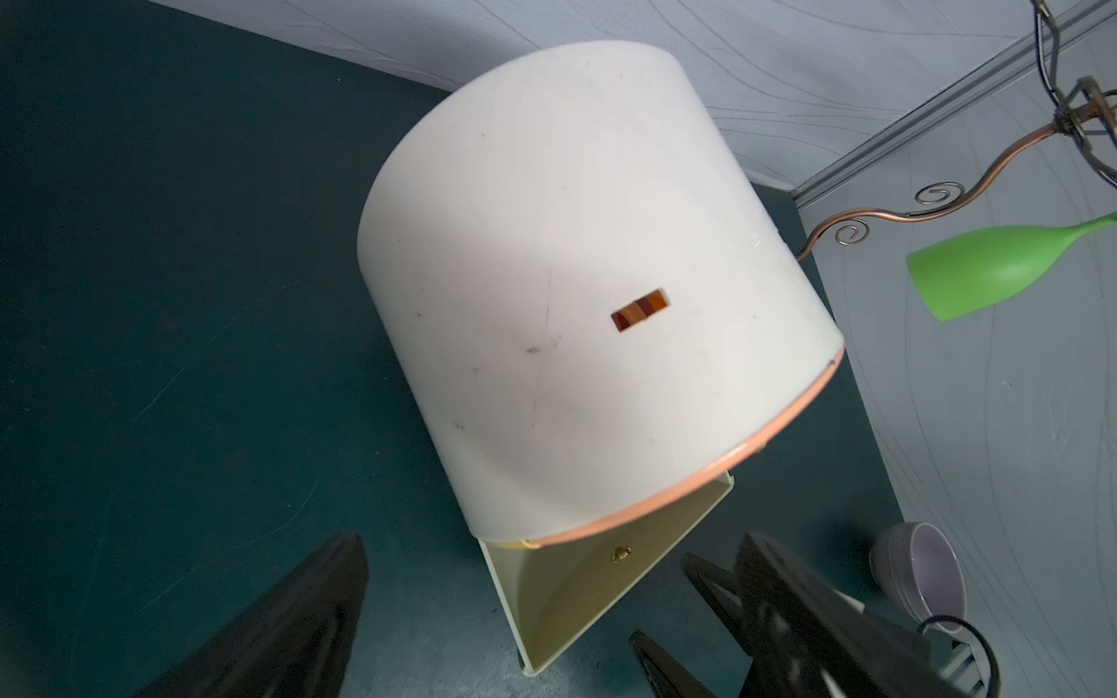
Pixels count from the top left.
<question>What's the lilac bowl at 920,573's width? Give it in cm. Digits only.</question>
<answer>10.9</answer>
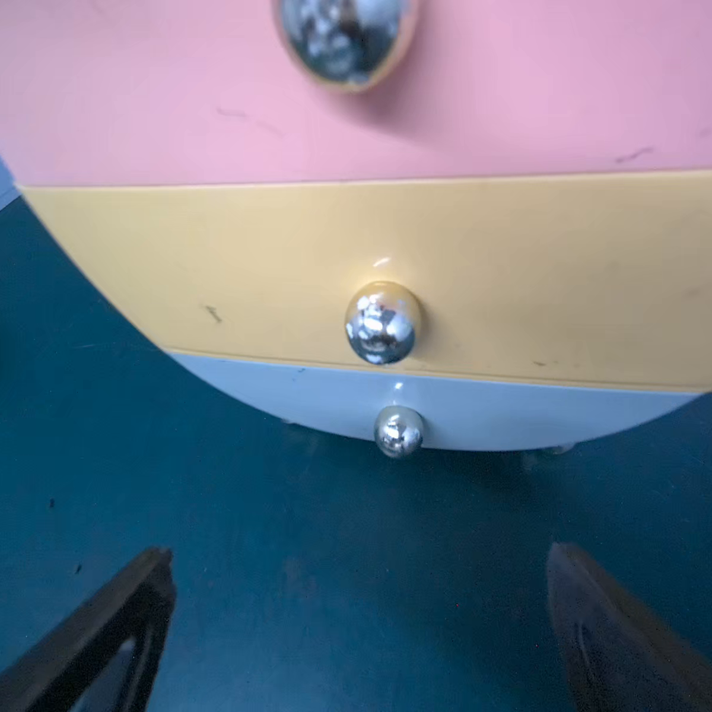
<question>What's the lowest knob at 399,432's width? Give it in cm. Digits only.</question>
<answer>1.8</answer>
